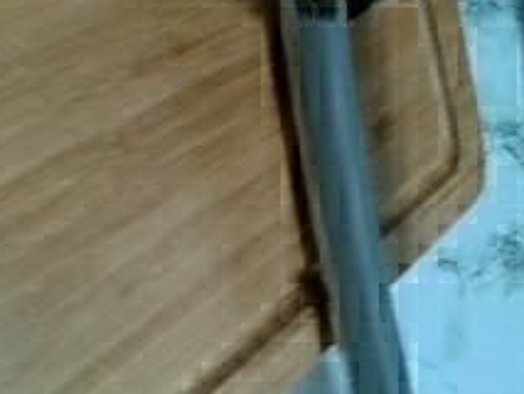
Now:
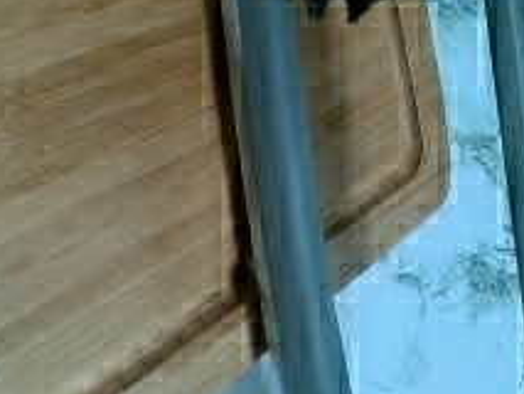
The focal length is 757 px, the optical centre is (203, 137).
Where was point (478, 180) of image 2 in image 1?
[507, 165]
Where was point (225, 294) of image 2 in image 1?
[297, 293]
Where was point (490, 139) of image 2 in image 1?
[517, 125]
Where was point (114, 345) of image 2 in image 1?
[207, 350]
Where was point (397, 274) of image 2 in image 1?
[437, 261]
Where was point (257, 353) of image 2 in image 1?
[323, 348]
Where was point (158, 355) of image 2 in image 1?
[240, 356]
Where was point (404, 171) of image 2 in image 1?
[444, 168]
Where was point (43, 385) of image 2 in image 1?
[152, 389]
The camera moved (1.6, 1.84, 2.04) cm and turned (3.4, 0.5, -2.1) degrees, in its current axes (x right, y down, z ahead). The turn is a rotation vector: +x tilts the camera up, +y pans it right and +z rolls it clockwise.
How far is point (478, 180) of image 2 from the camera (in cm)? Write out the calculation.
In image 1: (507, 165)
Lens distortion: small
Without the rotation = (507, 165) rotated by (-3.4, -0.5, 2.1) degrees = (499, 221)
Shift in y = 221 − 180 = 41 px
Pixels from centre = 221 − 137 = 84 px
Depth = (focal length × move down − pixels from centre × move ahead) ÷ shift = (757 × 1.84 − 84 × 2.04) ÷ 41 = (1392.88 − 171.36) ÷ 41 = 1221.52 ÷ 41 = 29.8 cm
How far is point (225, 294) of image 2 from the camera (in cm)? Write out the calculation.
In image 1: (297, 293)
Lens distortion: small
Without the rotation = (297, 293) rotated by (-3.4, -0.5, 2.1) degrees = (285, 344)
Shift in x = 285 − 225 = 60 px
Pixels from centre = 285 − 203 = 82 px
Depth = (focal length × move right − pixels from centre × move ahead) ÷ shift = (757 × 1.6 − 82 × 2.04) ÷ 60 = (1211.2 − 167.28) ÷ 60 = 1043.92 ÷ 60 = 17.4 cm
